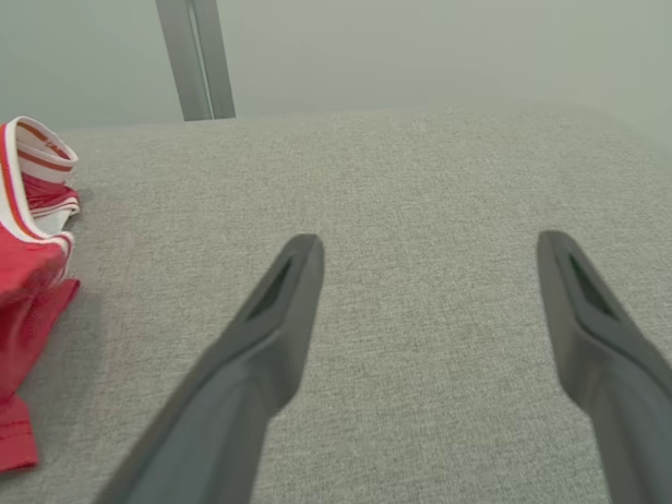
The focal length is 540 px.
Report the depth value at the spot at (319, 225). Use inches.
roughly 13 inches

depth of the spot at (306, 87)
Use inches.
roughly 29 inches

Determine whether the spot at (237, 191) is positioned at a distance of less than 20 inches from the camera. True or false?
true

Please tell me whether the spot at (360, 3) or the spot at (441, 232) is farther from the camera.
the spot at (360, 3)

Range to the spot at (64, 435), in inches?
roughly 9 inches

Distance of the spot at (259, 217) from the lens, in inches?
roughly 13 inches

